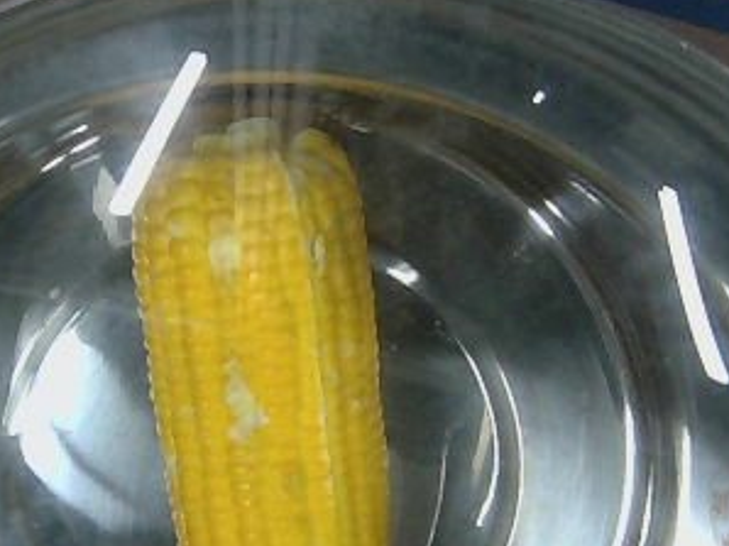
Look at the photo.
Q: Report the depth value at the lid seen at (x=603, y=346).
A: about 266 mm
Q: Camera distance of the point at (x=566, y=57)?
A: about 193 mm
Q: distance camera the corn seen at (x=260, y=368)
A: about 234 mm
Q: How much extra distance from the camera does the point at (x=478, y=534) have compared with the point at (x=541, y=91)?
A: about 103 mm
